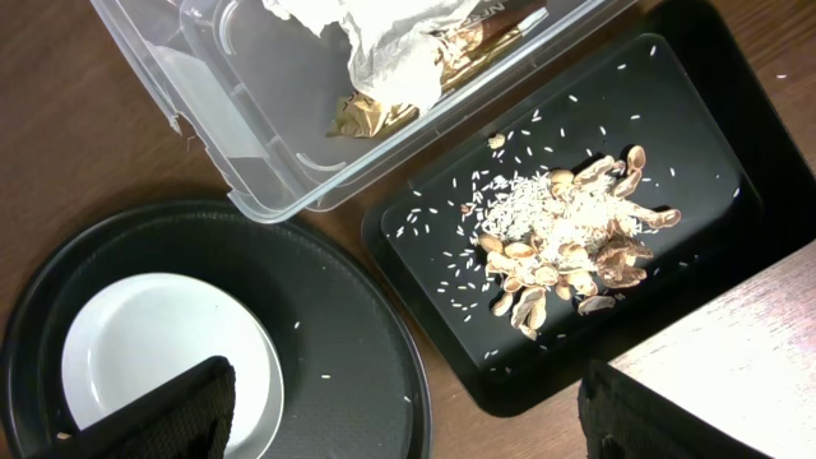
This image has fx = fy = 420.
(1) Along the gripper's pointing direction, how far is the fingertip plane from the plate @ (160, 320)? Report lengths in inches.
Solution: 8.1
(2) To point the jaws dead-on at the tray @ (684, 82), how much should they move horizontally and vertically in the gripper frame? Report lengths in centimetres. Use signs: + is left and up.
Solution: (-20.3, 4.4)
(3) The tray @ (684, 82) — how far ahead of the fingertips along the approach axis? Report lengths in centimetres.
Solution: 24.7
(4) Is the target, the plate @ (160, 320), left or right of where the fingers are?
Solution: left
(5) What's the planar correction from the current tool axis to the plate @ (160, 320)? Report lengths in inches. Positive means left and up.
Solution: (8.1, -5.6)
